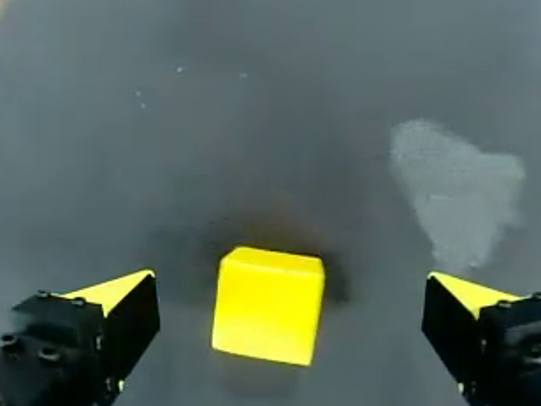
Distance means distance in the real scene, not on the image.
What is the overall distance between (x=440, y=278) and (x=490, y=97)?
79 millimetres

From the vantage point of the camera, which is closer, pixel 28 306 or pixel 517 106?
pixel 28 306

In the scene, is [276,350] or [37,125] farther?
[37,125]

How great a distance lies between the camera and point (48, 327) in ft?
0.22

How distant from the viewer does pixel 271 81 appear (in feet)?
0.45

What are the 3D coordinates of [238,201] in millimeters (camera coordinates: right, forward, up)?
(-12, 138, 1)

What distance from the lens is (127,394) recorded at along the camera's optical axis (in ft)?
0.48

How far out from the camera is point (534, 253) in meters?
0.12

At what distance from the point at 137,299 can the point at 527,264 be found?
146 mm

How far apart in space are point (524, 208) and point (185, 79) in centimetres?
14.9

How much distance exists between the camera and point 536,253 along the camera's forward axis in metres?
0.12

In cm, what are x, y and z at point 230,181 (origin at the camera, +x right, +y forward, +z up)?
(-1.5, 13.9, 0.8)

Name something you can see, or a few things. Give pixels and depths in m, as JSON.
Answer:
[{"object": "desk", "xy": [292, 29], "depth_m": 0.135}, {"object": "yellow cube", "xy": [269, 306], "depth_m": 0.106}]

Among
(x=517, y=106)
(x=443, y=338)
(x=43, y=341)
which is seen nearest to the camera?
(x=43, y=341)

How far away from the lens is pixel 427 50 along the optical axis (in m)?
0.13

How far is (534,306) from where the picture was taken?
0.233 ft

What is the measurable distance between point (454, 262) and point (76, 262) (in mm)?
156

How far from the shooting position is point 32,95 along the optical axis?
0.15 m
